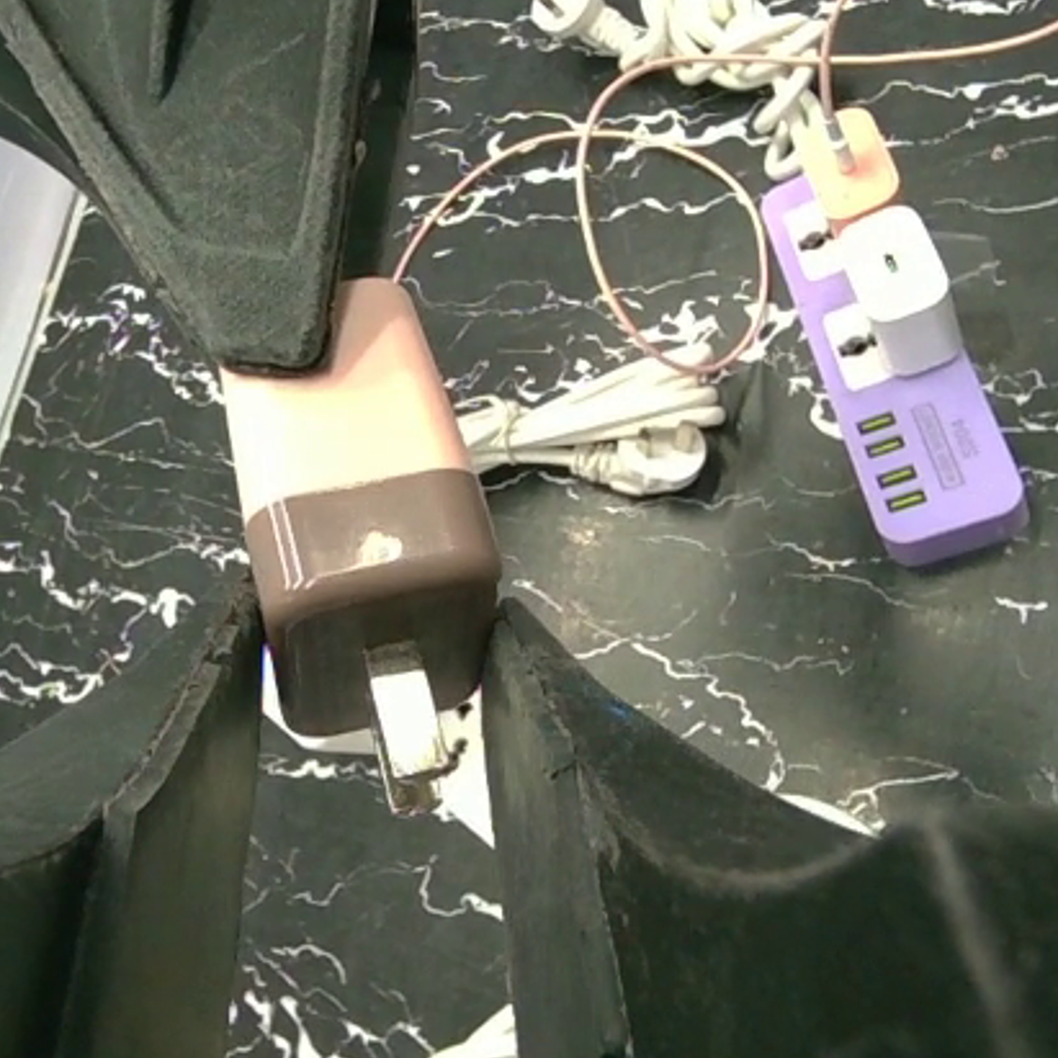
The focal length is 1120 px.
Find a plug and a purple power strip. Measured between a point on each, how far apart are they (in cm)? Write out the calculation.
Plug: pixel (889, 253), depth ~ 37.4 cm
Purple power strip: pixel (920, 431), depth ~ 39.4 cm
Difference in the image plane ~ 6.2 cm
Depth difference = 39.4 - 37.4 = 2.0 cm
Distance = sqrt(difference in the image plane**2 + depth difference**2) = sqrt(6.2**2 + 2.0**2) = 6.5 cm
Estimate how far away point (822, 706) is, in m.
0.411
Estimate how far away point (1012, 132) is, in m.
0.439
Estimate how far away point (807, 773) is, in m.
0.407
